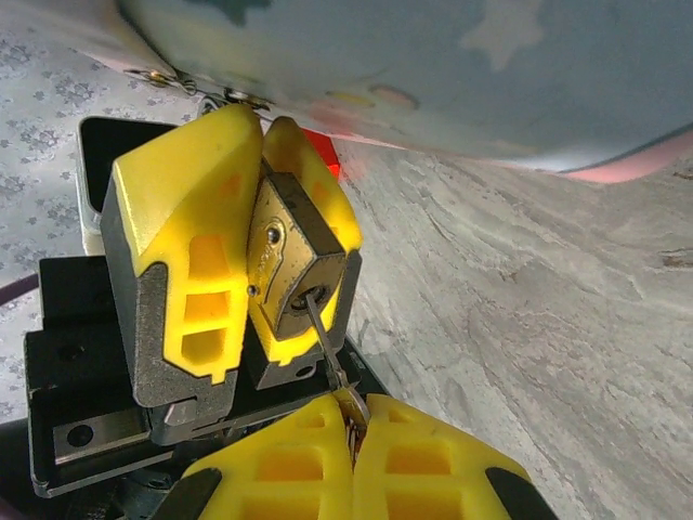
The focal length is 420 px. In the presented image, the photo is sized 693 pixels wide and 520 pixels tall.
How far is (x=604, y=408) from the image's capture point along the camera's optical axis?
0.458 feet

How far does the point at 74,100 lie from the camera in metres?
0.626

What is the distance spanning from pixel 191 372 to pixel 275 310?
0.105 feet

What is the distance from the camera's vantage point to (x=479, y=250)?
7.59 inches

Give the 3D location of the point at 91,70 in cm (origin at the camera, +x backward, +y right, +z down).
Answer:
(-62.5, -38.3, -28.3)

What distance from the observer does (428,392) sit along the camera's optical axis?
30.0 centimetres

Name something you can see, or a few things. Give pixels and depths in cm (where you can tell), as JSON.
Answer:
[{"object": "padlock", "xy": [295, 260], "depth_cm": 8.4}, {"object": "key", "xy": [323, 336]}]

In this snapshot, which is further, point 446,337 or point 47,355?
point 446,337

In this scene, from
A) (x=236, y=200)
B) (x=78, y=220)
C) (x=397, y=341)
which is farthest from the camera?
(x=78, y=220)

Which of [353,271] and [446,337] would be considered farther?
[446,337]

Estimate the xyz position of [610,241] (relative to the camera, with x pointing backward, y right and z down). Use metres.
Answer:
(-0.122, 0.077, -0.006)

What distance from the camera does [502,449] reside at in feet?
0.700

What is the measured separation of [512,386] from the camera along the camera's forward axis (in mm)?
192

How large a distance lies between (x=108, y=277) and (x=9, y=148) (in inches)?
26.08

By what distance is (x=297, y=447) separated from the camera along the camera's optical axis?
2.82 inches

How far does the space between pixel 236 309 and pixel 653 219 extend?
108 millimetres

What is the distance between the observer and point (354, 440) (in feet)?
0.240

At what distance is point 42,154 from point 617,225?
2.484 feet
